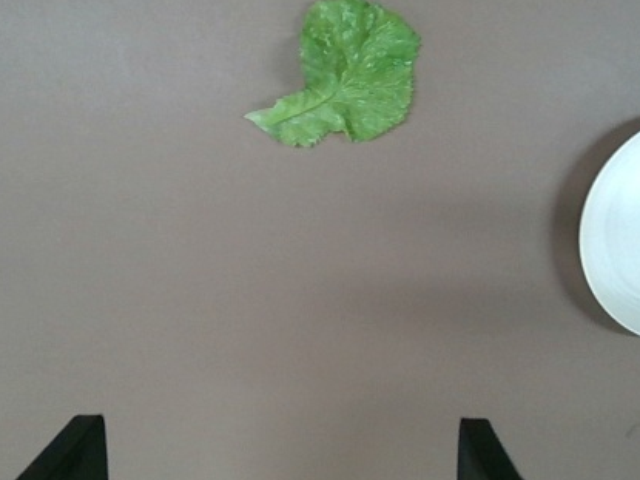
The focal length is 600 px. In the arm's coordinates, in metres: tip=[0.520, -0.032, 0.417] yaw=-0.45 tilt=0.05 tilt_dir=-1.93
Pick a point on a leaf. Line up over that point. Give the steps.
Leaf: pixel (357, 45)
Where the gripper would land: (307, 228)
Offset right in the picture ≈ 0.049 m
Offset up in the picture ≈ 0.169 m
Picture right, in the arm's axes = (cos(yaw), sin(yaw)) = (cos(-0.45), sin(-0.45)) = (0.900, -0.435)
Picture up, in the arm's axes = (-sin(yaw), cos(yaw)) = (0.435, 0.900)
Move = offset right * picture right + offset up * picture up = 0.049 * (0.900, -0.435) + 0.169 * (0.435, 0.900) = (0.118, 0.131) m
New position = tip + move = (0.520, -0.032) + (0.118, 0.131) = (0.638, 0.099) m
Length of the move = sqrt(0.118^2 + 0.131^2) = 0.176 m
Lined up to begin with (within 0.02 m)? 0.176 >= 0.02, so no
